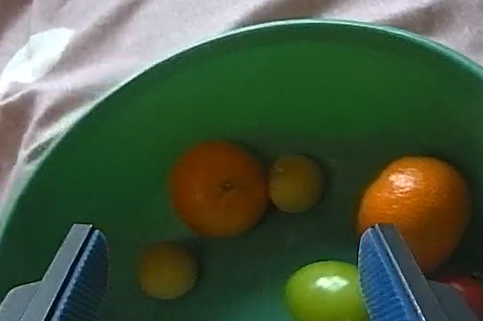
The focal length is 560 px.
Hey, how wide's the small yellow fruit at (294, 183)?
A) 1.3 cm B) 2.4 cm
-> B) 2.4 cm
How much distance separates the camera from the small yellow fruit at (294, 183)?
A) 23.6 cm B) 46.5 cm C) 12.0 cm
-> A) 23.6 cm
